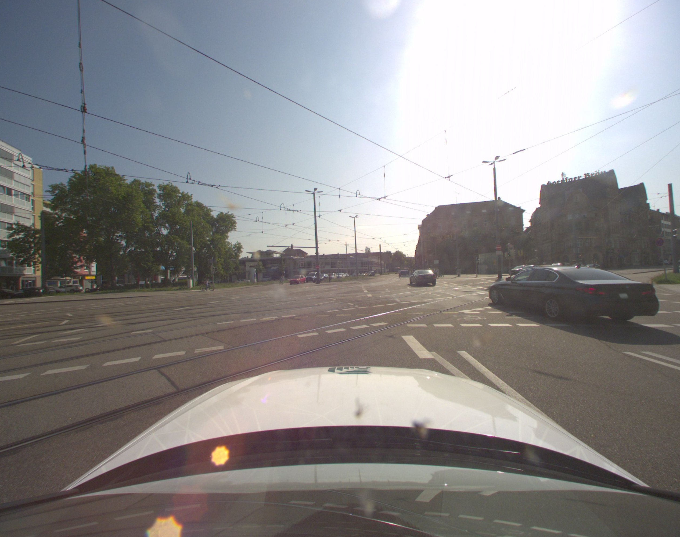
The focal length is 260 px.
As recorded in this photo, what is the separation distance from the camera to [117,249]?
5012cm

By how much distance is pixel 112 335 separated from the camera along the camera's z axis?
7.47m

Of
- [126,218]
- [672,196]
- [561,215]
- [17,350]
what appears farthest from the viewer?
[561,215]

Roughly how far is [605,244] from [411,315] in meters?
86.5

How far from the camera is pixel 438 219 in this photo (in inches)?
2834

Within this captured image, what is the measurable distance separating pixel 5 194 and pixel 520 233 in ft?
310

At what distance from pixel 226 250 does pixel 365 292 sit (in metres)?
48.3

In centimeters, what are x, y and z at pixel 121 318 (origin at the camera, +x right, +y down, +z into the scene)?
(-897, 203, 1090)

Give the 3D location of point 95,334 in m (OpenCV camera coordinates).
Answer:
(-7.05, 1.88, 7.70)

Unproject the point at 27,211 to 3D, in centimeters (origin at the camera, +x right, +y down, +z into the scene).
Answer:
(-5152, -934, 4419)

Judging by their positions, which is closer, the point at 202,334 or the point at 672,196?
the point at 202,334

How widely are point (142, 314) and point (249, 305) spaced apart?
176 inches

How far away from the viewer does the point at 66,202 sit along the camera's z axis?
140 feet

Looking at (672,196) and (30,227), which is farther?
(30,227)

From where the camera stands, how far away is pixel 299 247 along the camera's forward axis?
39391 millimetres

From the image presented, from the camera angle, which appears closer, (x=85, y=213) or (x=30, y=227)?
(x=85, y=213)

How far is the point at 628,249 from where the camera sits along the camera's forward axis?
7156cm

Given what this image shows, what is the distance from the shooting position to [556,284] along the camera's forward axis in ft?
22.5

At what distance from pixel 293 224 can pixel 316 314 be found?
1272 centimetres

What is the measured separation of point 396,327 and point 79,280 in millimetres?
78839

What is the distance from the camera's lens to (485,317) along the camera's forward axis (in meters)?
7.57

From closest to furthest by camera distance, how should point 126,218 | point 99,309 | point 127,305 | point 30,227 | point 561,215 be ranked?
point 99,309, point 127,305, point 126,218, point 30,227, point 561,215

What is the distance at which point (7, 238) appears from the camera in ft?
117
